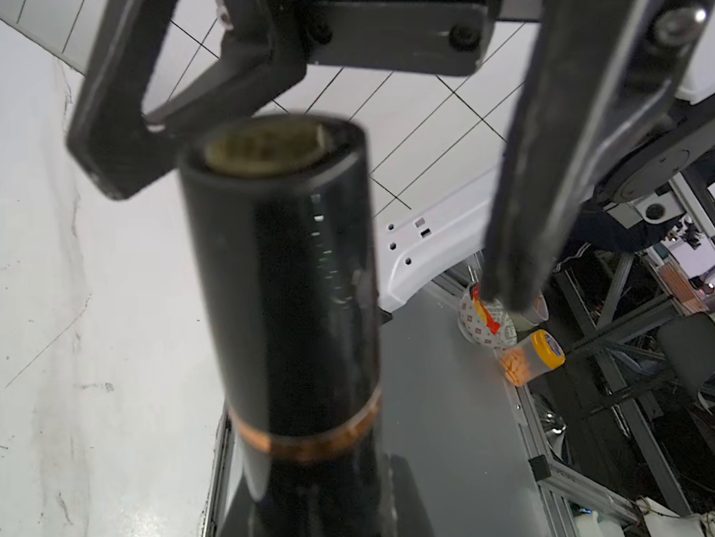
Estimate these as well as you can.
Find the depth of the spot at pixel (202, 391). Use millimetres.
418 millimetres
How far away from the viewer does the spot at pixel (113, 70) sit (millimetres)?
79 millimetres
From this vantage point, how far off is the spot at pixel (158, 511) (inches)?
13.4 inches
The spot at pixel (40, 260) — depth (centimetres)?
35.9 centimetres
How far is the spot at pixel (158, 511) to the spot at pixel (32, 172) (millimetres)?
299 millimetres
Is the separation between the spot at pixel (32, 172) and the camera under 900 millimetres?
yes
